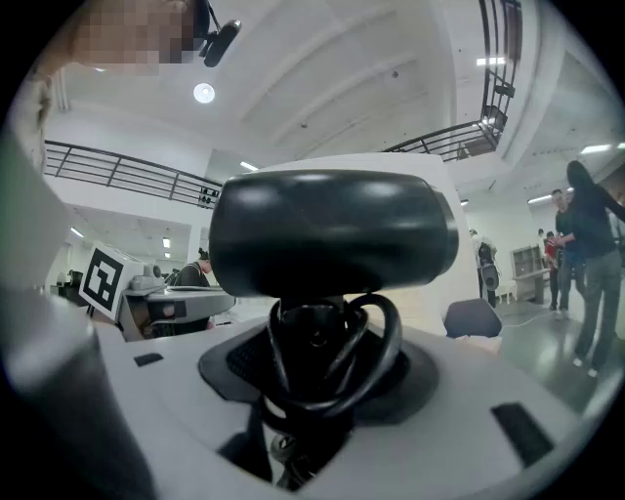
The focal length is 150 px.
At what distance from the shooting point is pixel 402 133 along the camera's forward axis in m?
3.727

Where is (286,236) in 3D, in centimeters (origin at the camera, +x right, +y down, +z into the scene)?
(-1.3, -0.4, 6.9)

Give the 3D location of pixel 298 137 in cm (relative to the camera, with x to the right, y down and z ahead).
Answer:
(-51.8, -351.8, 411.9)

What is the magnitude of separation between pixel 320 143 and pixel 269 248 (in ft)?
18.014

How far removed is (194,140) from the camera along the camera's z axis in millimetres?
2909

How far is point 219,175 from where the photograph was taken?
384.0 cm

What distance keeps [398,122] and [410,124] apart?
0.403m

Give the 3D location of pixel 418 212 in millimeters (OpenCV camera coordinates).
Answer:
(57, -19, 70)

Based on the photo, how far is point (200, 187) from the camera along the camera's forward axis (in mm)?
2947

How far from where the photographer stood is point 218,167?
3.708m

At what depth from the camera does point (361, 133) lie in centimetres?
402.3

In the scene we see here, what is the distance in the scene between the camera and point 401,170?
3.631 feet

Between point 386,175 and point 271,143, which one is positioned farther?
point 271,143

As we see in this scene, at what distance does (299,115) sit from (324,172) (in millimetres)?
5124

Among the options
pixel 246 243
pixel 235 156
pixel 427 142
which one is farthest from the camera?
pixel 235 156

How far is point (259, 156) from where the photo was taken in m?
4.318

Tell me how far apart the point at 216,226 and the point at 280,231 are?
0.120 ft

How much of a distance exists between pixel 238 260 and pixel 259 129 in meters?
5.257

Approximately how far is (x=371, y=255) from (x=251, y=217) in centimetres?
6.3

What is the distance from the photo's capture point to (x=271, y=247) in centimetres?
7.0

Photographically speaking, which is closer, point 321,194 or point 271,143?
point 321,194

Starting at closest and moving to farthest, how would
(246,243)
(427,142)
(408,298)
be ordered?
1. (246,243)
2. (408,298)
3. (427,142)

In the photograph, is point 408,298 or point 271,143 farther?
point 271,143
